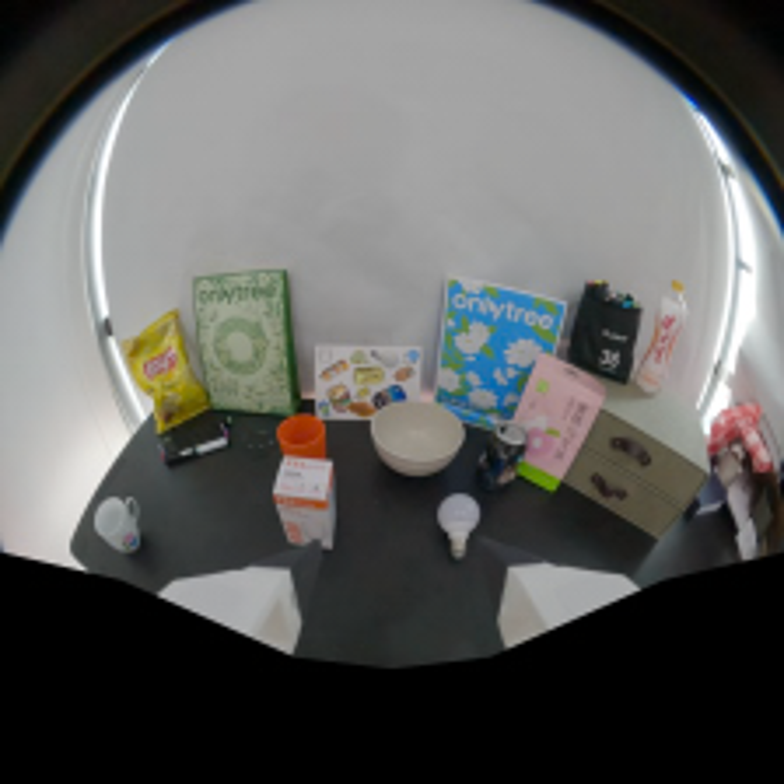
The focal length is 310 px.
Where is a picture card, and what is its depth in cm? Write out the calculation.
Pixel: (369, 379)
Edge pixels: (316, 381), (418, 381)
Apparent size = 418 - 316 = 102 px
True size ≈ 20.1 cm
Depth = focal length * true size / apparent size = 310 * 20.1 / 102 = 61.1 cm
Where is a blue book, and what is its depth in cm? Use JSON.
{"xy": [498, 348], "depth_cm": 50.8}
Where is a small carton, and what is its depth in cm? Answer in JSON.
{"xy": [302, 498], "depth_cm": 30.7}
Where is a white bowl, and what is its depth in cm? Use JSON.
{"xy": [418, 439], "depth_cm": 54.7}
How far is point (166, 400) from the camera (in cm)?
50.6
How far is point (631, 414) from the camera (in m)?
0.383
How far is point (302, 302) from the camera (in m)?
0.531
